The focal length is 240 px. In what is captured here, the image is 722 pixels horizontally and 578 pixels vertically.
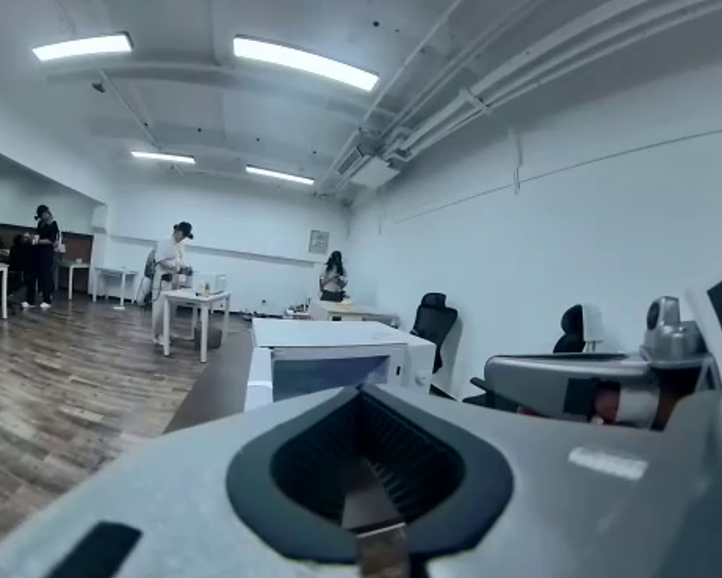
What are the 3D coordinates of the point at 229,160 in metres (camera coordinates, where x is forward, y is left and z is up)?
(4.036, 2.684, 2.614)

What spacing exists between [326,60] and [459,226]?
6.565 ft

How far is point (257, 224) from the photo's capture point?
4.711 m

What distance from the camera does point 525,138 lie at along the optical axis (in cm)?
165.6

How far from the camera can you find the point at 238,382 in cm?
77.0

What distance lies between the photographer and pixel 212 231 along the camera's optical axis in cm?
435.4

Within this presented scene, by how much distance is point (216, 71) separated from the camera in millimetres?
1892

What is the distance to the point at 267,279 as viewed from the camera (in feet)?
16.257

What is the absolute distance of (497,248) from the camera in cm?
196.3

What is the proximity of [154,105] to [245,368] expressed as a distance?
4354mm

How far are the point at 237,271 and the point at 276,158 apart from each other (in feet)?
8.108

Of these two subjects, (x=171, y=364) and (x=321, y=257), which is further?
(x=321, y=257)

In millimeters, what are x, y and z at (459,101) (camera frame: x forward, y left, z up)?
(1581, -853, 1572)

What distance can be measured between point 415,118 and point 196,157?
4153 millimetres

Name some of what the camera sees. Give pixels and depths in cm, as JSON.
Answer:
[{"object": "microwave", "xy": [320, 345], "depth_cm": 49.3}]

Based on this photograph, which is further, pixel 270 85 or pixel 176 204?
pixel 176 204

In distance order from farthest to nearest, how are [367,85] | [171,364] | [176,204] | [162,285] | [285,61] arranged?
[176,204] > [162,285] > [171,364] > [367,85] > [285,61]

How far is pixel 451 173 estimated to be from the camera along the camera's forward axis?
2529 mm
